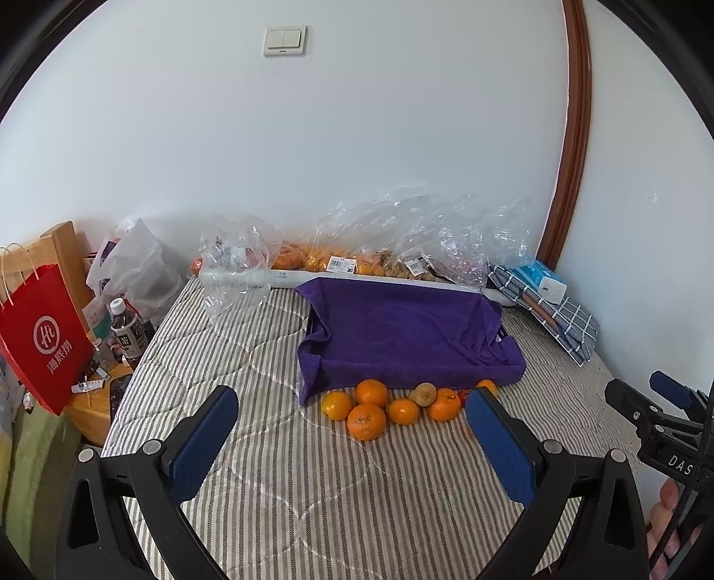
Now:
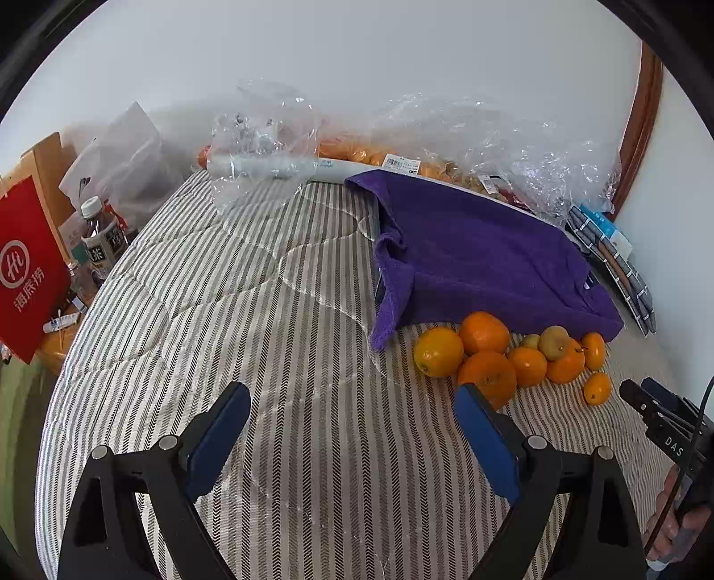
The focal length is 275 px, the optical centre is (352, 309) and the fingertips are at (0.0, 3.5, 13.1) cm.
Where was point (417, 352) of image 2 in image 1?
[322, 406]
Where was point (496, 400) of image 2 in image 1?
[368, 433]
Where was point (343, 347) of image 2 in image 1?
[284, 404]
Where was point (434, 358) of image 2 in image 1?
[331, 409]
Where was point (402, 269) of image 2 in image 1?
[312, 359]
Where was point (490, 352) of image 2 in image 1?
[367, 404]
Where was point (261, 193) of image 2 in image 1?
[238, 302]
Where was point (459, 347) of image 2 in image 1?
[349, 402]
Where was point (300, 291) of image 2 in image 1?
[261, 373]
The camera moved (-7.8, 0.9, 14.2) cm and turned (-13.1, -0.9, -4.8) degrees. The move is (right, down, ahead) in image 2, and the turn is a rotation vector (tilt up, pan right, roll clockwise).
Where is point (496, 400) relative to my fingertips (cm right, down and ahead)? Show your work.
Same point in image 1: (368, 433)
Lens distortion: too large to triangulate
Depth by eye ≈ 14.8 cm
Right of the camera ≈ 9.0 cm
Down from the camera ≈ 5.7 cm
Offset = (right, down, depth) - fingertips = (9.0, 5.7, 14.8) - (0.0, 3.5, 13.1) = (9.0, 2.2, 1.7) cm
Between the fingers? no
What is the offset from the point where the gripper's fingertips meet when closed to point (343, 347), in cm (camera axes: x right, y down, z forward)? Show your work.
Same point in image 1: (284, 404)
Lens distortion: too large to triangulate
Depth by eye ≈ 18.6 cm
Right of the camera = (x - centre x) * depth / focal length = (343 - 352) * 18.6 / 275 = -0.6 cm
Down from the camera = (y - centre y) * depth / focal length = (347 - 309) * 18.6 / 275 = 2.6 cm
Offset = (right, down, depth) - fingertips = (-0.6, 2.6, 18.6) - (0.0, 3.5, 13.1) = (-0.6, -0.9, 5.5) cm
Between the fingers? no
